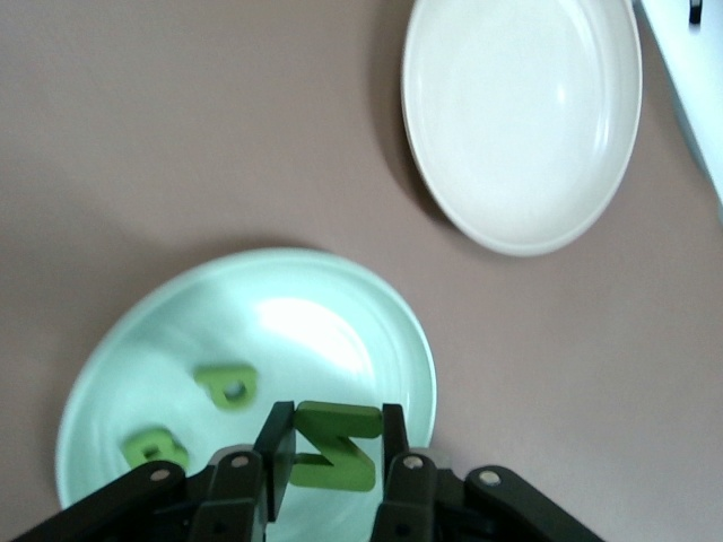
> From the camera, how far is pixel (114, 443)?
20.9 cm
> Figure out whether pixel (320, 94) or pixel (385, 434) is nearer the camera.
pixel (385, 434)
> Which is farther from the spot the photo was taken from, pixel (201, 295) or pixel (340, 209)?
pixel (340, 209)
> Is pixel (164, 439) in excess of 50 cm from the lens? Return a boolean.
false
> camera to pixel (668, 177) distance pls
38.7 cm
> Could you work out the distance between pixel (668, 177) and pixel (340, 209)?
31.8 cm
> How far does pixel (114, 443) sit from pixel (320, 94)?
20.6 cm
